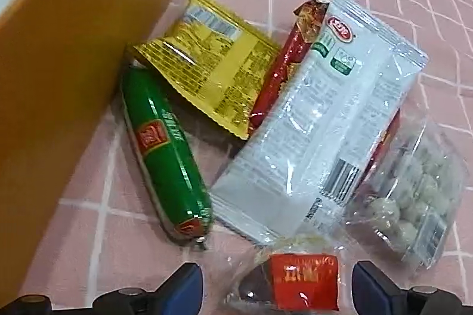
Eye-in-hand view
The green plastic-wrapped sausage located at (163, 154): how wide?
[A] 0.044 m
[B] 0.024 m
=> [B] 0.024 m
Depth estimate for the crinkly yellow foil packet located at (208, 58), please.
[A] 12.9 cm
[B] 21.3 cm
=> [B] 21.3 cm
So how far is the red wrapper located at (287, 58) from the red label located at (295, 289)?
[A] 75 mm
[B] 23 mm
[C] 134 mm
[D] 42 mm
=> [C] 134 mm
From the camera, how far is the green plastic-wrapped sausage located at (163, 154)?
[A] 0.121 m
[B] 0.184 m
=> [B] 0.184 m
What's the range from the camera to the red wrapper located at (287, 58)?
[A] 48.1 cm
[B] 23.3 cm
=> [B] 23.3 cm
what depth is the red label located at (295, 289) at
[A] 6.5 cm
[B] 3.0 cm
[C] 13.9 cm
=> [C] 13.9 cm
